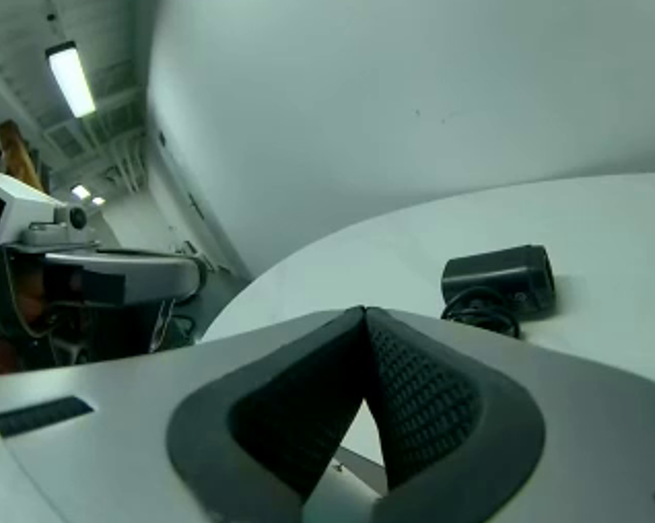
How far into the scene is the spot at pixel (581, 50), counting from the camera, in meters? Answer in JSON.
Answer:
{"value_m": 0.300}
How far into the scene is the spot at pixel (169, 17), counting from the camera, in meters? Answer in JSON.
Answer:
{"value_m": 1.307}
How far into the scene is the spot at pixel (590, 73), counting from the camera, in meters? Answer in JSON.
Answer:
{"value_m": 0.314}
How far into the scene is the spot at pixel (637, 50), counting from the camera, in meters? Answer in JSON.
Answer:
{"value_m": 0.239}
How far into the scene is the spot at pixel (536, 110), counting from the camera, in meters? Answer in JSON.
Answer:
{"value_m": 0.422}
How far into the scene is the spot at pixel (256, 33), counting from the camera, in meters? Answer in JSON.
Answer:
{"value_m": 0.852}
